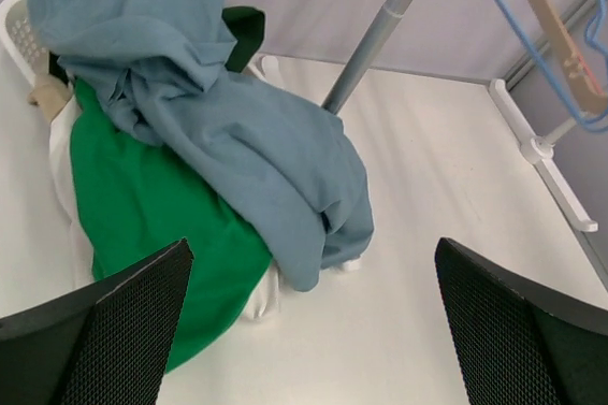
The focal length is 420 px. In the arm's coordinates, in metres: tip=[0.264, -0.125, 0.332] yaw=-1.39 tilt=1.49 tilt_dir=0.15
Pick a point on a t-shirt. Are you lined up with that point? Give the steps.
T-shirt: pixel (215, 119)
Going straight down, the gripper lands at: (199, 398)
Offset right in the image ≈ -0.037 m, ignoring height (the point only appears right of the landing spot because of the viewpoint)
Offset up in the image ≈ 0.199 m
Image right, in the arm's axes = (cos(yaw), sin(yaw)) = (cos(-1.39), sin(-1.39)) = (0.180, -0.984)
Image up, in the arm's axes = (-sin(yaw), cos(yaw)) = (0.984, 0.180)
Move = offset right × image right + offset up × image up = -0.037 × (0.180, -0.984) + 0.199 × (0.984, 0.180) = (0.189, 0.072) m
Goal = tip + move = (0.264, -0.125) + (0.189, 0.072) = (0.453, -0.053) m
Distance to move = √(0.189² + 0.072²) = 0.202 m
Lined up (within 0.02 m)? 0.202 ≥ 0.02, so no
